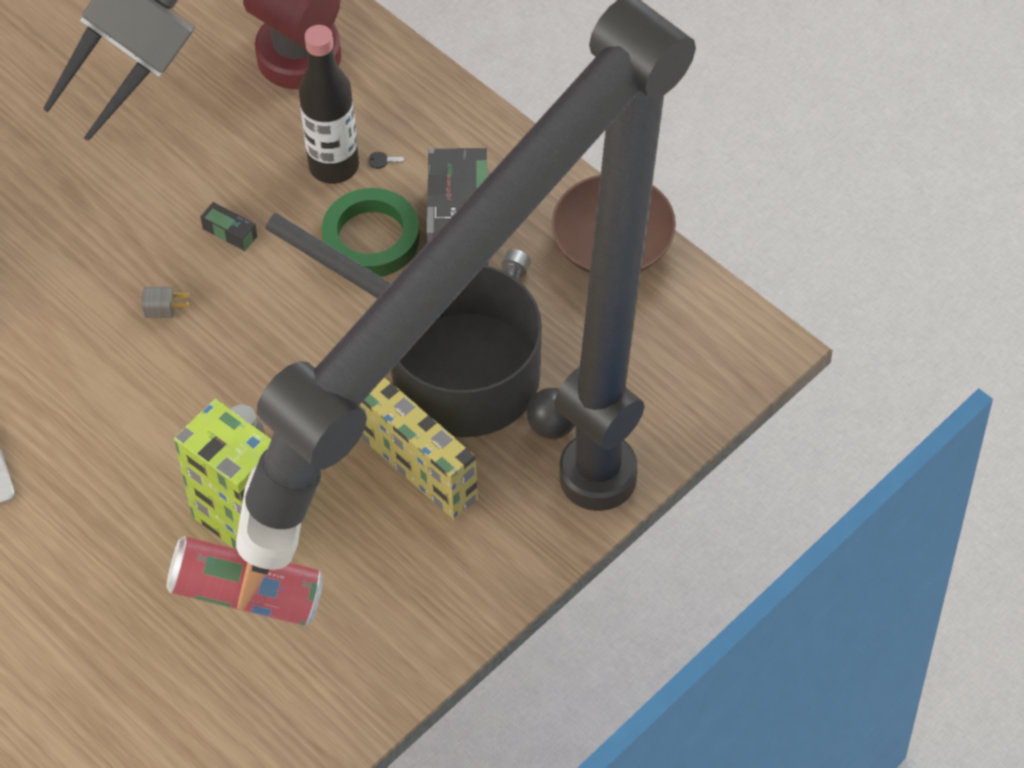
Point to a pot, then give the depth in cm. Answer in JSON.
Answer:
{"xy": [464, 347], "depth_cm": 303.2}

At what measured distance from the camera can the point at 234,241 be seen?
10.201ft

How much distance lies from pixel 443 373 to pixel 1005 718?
1.07m

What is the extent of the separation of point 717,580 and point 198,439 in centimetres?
116.8

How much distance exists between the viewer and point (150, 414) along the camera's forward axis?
299.7 cm

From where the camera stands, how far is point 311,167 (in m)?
3.16

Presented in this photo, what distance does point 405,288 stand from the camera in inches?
90.66

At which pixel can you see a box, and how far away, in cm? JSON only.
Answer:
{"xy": [420, 449], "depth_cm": 285.8}

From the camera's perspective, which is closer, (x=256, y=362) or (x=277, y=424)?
(x=277, y=424)

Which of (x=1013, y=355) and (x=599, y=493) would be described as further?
(x=1013, y=355)

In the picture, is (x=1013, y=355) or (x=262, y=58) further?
(x=1013, y=355)

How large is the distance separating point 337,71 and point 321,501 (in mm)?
488

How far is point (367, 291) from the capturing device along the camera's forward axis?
2973mm

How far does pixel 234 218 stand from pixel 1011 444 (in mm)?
1312

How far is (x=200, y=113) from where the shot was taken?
3226 mm

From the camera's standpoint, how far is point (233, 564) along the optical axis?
2.44 metres

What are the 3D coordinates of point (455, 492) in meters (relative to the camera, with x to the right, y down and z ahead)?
(-0.060, 0.115, 2.873)

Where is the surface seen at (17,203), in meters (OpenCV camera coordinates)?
(-0.576, -0.210, 3.158)

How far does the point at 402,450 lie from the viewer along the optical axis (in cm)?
290.0
